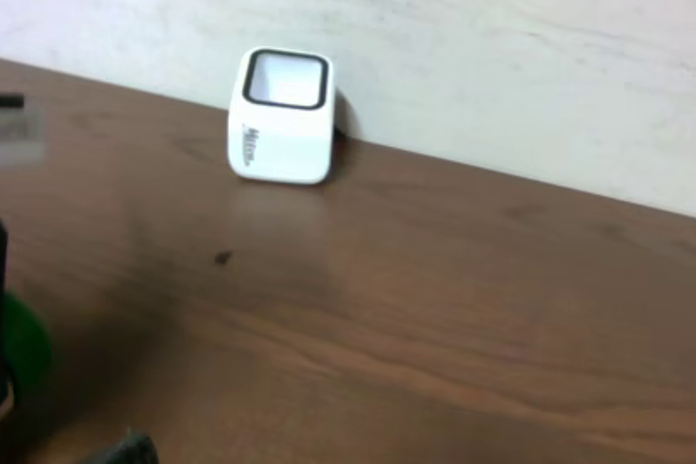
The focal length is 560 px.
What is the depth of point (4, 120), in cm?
22.2
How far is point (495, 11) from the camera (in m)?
0.508
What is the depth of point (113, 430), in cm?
26.4
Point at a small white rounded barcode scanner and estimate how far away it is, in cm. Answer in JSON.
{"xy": [284, 91], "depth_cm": 49.3}
